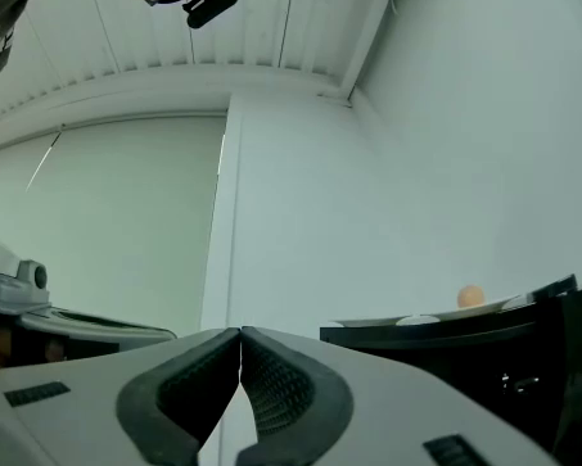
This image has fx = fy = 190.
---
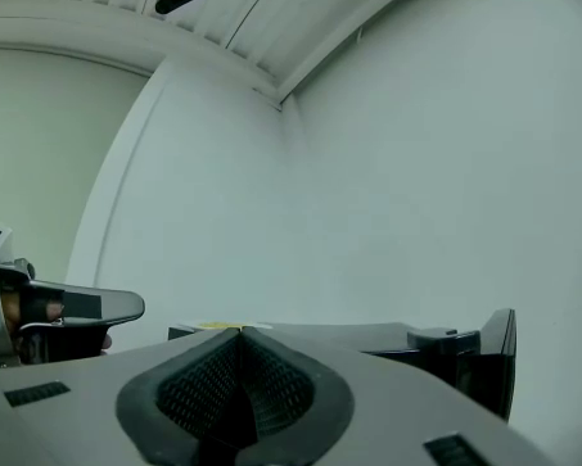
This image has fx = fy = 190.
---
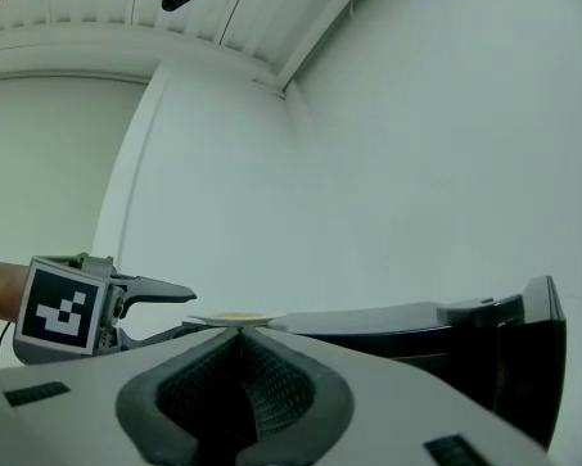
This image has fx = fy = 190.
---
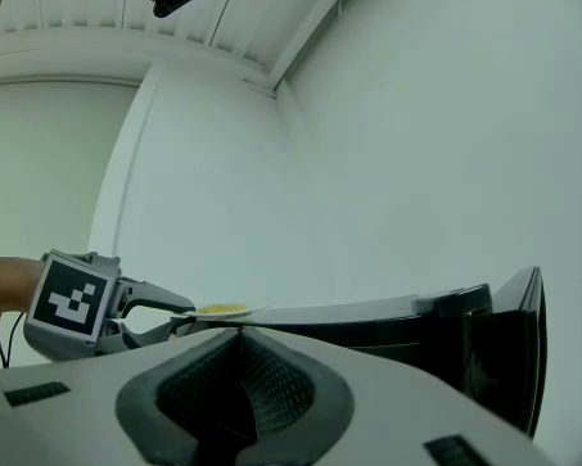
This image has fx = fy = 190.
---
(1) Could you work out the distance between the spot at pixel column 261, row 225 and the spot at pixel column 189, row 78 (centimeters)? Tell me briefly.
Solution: I'd say 113.3 centimeters.
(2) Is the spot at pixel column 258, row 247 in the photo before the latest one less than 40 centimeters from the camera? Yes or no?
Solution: No
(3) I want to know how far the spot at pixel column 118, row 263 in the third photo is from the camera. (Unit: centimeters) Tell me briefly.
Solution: I'd say 49.1 centimeters.
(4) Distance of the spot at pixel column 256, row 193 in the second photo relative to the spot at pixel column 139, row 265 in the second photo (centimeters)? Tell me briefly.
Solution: Close to 67.4 centimeters.
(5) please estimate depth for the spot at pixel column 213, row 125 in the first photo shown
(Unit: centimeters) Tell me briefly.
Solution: Maybe 132.3 centimeters.
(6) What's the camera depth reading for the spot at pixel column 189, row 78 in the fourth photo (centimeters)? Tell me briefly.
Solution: 99.0 centimeters, roughly.
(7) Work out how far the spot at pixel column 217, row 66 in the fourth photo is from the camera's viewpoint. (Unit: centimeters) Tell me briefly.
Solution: That's 115.9 centimeters.
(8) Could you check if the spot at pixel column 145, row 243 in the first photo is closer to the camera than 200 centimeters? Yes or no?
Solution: Yes
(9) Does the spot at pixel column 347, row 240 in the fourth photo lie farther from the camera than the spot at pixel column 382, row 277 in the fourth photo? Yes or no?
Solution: Yes
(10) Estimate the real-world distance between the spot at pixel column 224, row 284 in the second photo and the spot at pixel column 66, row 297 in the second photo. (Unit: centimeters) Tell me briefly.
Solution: About 69.5 centimeters.
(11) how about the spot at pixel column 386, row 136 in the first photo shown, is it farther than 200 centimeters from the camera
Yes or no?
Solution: No
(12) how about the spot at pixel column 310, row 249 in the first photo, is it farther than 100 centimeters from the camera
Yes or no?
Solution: No
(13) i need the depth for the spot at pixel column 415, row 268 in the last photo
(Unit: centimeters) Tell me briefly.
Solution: It's roughly 72.2 centimeters from the lens.
